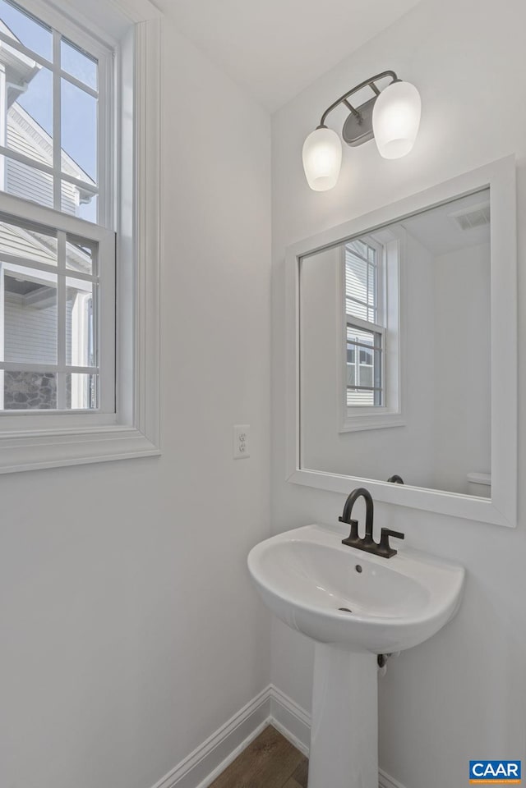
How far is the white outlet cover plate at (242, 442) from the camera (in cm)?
143.8
